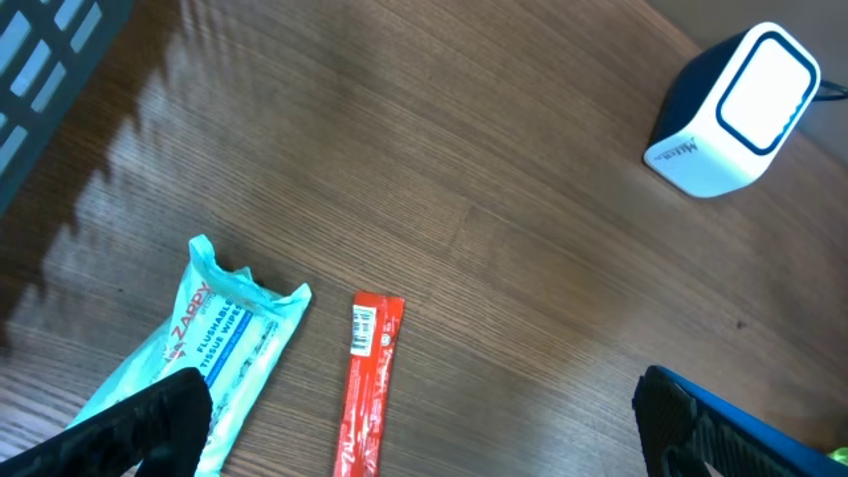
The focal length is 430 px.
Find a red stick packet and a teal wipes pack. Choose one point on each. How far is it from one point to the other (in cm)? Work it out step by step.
Red stick packet: pixel (378, 309), depth ≈ 29.7 cm
Teal wipes pack: pixel (225, 333), depth ≈ 24.1 cm
Gap in the image plane ≈ 8.0 cm
Depth gap = 29.7 - 24.1 = 5.6 cm
Total distance = √(gap in the image plane² + depth gap²) = √(8.0² + 5.6²) = 9.8 cm
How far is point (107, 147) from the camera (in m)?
0.259
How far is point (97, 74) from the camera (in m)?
0.260
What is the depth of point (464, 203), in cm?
33.6
